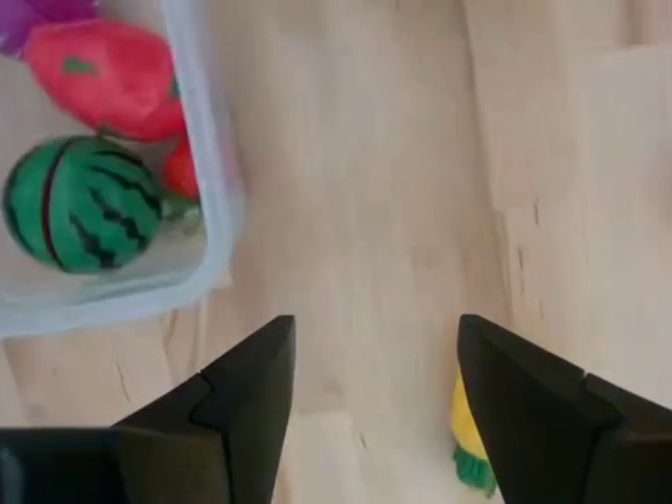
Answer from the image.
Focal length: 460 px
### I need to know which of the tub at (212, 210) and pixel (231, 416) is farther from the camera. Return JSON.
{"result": "tub at (212, 210)"}

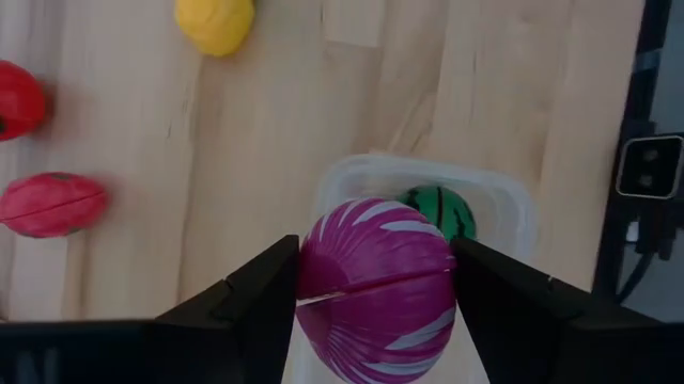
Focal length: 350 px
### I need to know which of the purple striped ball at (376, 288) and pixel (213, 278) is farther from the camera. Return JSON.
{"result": "pixel (213, 278)"}

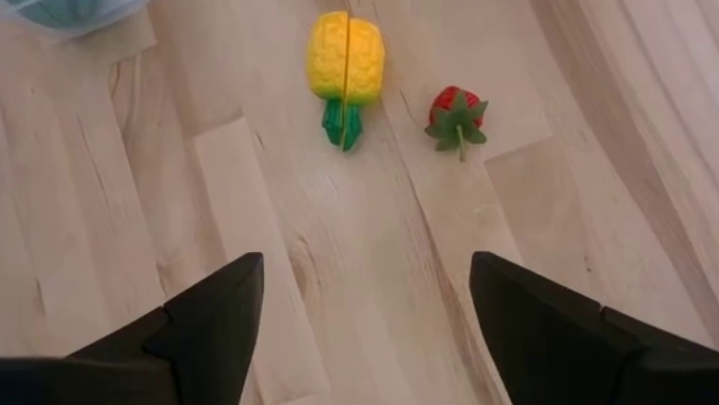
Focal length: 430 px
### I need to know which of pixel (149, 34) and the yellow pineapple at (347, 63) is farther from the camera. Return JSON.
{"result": "pixel (149, 34)"}

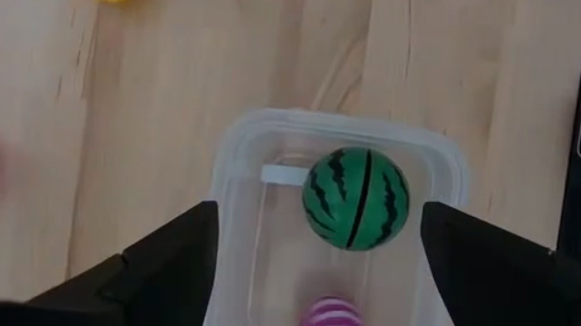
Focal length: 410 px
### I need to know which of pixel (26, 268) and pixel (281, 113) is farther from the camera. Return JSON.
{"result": "pixel (26, 268)"}

